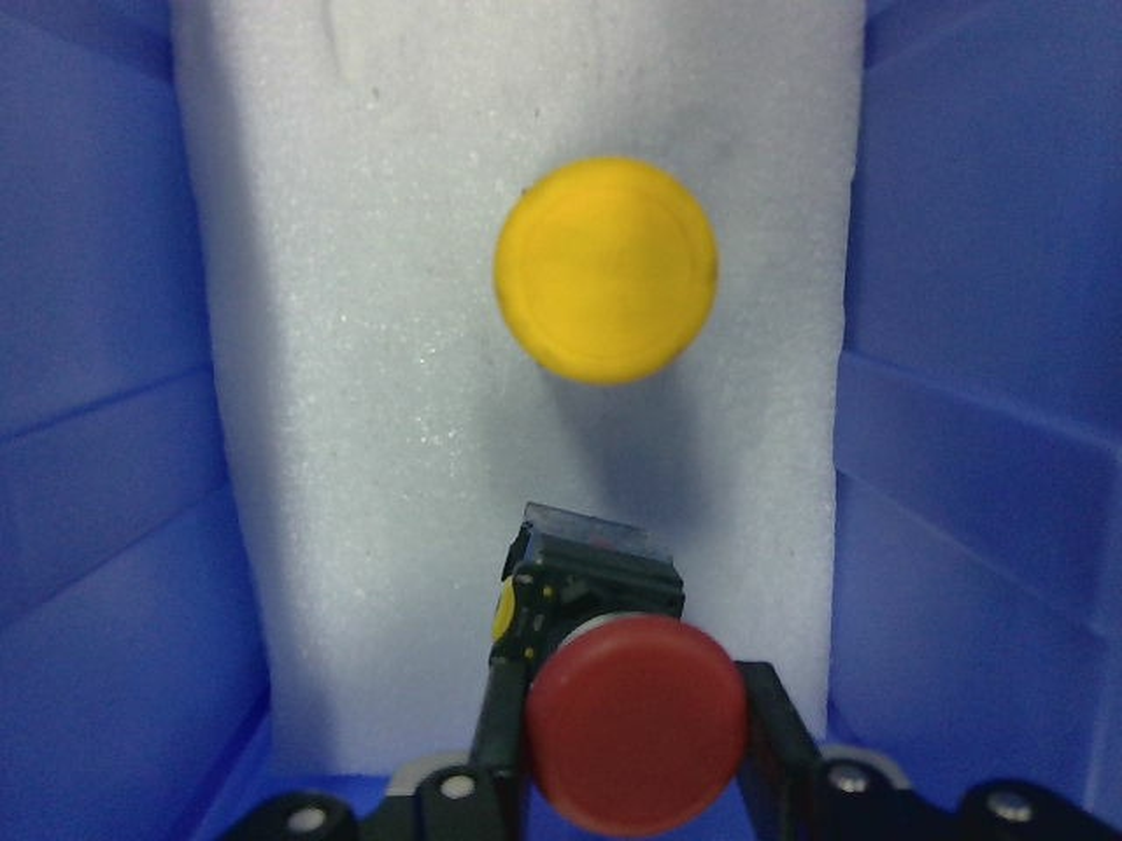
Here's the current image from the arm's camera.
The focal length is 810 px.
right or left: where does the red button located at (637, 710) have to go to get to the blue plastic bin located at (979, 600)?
right
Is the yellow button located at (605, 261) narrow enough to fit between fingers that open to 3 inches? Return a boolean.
true
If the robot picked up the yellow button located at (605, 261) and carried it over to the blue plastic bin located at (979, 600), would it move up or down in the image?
down
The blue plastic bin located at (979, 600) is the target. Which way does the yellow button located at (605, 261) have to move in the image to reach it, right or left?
right
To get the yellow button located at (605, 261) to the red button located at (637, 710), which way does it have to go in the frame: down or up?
down
